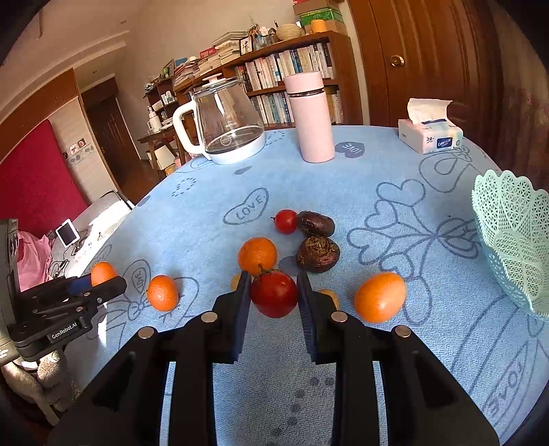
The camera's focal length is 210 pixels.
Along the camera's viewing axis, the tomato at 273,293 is 11.2cm out.
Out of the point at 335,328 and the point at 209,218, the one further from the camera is the point at 209,218.
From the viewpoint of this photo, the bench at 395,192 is 25.3cm away.
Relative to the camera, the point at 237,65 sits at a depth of 114.0cm.
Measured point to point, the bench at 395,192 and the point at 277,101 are 120.4cm apart.
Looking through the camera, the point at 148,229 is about 33.2cm away.
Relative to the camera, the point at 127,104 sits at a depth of 318.7cm.
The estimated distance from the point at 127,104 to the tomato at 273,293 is 510.1cm.
